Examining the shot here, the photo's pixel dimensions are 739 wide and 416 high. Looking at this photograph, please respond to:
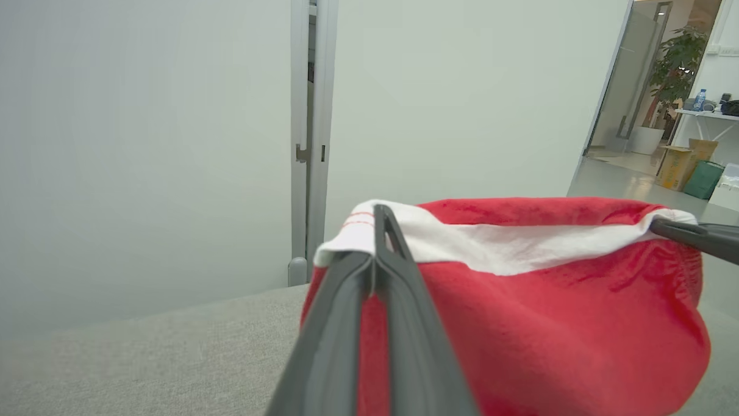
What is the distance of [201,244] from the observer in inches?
22.89

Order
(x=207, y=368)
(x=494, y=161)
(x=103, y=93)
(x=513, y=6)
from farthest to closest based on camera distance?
(x=494, y=161)
(x=513, y=6)
(x=103, y=93)
(x=207, y=368)

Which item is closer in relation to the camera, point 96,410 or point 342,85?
point 96,410

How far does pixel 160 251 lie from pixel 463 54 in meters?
0.768

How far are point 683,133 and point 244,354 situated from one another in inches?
154.41

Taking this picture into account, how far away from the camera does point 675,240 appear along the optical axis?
0.672 feet

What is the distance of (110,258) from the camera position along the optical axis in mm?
515

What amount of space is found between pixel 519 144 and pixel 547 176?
0.214 metres

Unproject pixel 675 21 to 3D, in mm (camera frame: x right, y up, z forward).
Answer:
(3732, 2279, 3379)

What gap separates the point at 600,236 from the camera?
7.97 inches

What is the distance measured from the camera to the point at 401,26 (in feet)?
1.952

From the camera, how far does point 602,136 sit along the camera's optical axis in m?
3.749

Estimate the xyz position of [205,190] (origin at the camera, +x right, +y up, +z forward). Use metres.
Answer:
(-0.307, 0.032, 0.547)

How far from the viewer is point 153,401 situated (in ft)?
0.774

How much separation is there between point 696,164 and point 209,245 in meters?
3.689

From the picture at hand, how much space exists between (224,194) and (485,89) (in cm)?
66.6

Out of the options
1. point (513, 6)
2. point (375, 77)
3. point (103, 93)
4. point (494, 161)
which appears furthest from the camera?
point (494, 161)

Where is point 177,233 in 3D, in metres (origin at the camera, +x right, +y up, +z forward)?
(-0.364, -0.048, 0.552)

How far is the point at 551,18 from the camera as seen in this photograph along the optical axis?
75.8cm

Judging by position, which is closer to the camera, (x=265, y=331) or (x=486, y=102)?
(x=265, y=331)

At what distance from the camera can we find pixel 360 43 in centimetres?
57.3

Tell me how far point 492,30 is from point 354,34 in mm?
361

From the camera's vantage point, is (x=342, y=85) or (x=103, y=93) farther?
(x=342, y=85)
